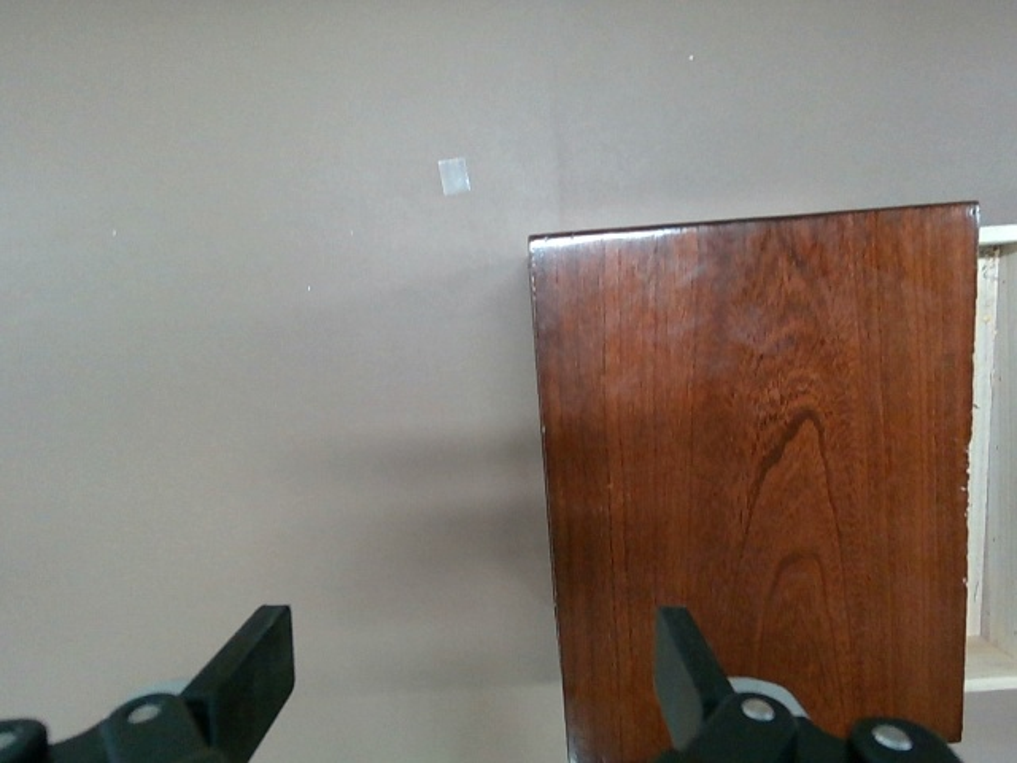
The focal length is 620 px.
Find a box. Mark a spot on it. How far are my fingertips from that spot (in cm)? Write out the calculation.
Where the fingertips would meet: at (474, 621), depth ≈ 16.4 cm
Box: at (763, 479), depth ≈ 36.9 cm
Ahead = object depth - fingertip depth = 36.9 - 16.4 = 20.5 cm
Right of the fingertips ≈ 16.1 cm
Down from the fingertips ≈ -0.8 cm
Total distance = sqrt(ahead^2 + right^2 + down^2) = sqrt(20.5^2 + 16.1^2 + (-0.8)^2) = 26.1 cm
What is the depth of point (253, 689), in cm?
12.9
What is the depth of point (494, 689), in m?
0.617
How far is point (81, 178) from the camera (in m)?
0.545
